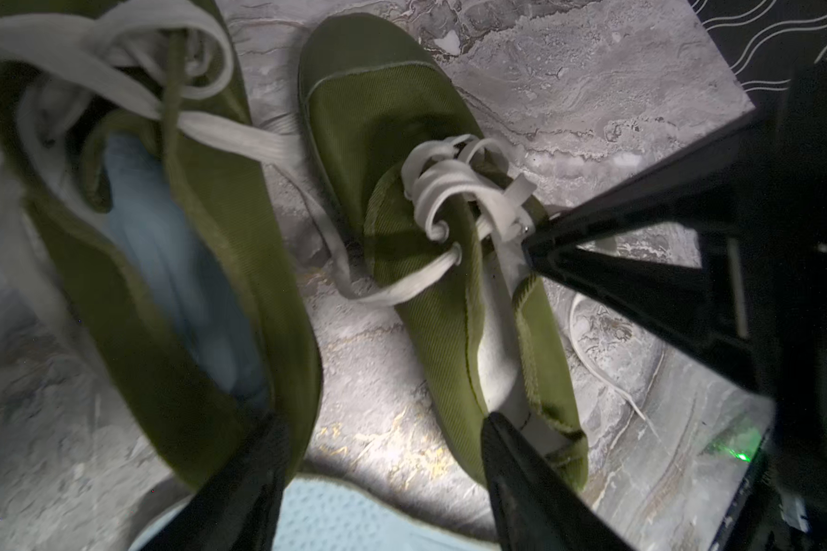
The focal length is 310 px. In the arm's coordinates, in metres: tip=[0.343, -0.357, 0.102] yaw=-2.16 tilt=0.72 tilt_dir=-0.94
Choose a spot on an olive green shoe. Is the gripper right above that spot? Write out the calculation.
Olive green shoe: pixel (420, 185)
Where the gripper would land: (343, 384)
Error right in the picture ~ 0.020 m
Error up in the picture ~ 0.085 m
Picture right, in the arm's axes = (cos(yaw), sin(yaw)) = (cos(-2.16), sin(-2.16)) = (-0.556, -0.831)
Picture up, in the arm's axes = (-sin(yaw), cos(yaw)) = (0.831, -0.556)
Move = error right * picture right + error up * picture up = 0.020 * (-0.556, -0.831) + 0.085 * (0.831, -0.556) = (0.060, -0.064) m
New position = tip + move = (0.343, -0.357) + (0.060, -0.064) = (0.403, -0.421) m
Distance to move = sqrt(0.060**2 + (-0.064)**2) = 0.088 m
Lined up (within 0.02 m)? 0.088 >= 0.02, so no
